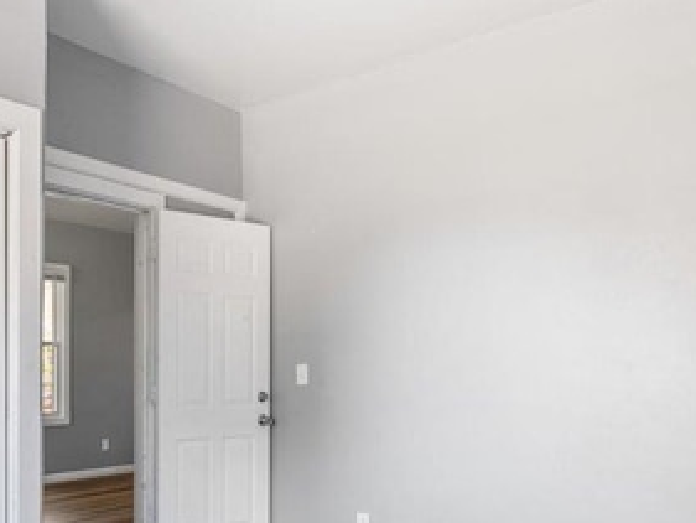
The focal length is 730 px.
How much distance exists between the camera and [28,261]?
2.49m

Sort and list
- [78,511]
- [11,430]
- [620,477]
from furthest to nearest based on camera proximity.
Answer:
[78,511]
[620,477]
[11,430]

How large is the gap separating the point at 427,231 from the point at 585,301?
87cm

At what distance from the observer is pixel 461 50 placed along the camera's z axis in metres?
3.87

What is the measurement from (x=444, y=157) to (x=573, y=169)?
0.65 meters

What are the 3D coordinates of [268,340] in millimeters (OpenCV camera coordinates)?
(-488, 486, 4320)

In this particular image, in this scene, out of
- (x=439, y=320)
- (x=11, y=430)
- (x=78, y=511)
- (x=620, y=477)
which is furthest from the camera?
(x=78, y=511)

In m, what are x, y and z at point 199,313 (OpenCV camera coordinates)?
(-0.84, 0.30, 4.01)

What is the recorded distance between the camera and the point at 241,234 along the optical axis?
14.0ft

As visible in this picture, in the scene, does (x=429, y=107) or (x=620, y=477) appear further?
(x=429, y=107)

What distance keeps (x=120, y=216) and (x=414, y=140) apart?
13.9 ft

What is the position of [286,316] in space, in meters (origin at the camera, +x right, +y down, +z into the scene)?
(-0.38, 0.34, 4.30)

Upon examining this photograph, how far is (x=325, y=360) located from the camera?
13.4ft

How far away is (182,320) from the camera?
3930 mm

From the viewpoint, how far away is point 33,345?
2489 millimetres

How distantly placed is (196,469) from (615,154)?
256 cm

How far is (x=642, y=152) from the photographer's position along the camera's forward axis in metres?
3.32

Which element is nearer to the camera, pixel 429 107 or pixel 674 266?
pixel 674 266

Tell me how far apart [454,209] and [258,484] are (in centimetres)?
189

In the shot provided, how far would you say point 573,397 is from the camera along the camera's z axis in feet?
10.9

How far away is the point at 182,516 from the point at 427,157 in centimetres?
230

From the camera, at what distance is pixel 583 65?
352 cm

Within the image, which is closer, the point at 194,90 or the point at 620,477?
the point at 620,477
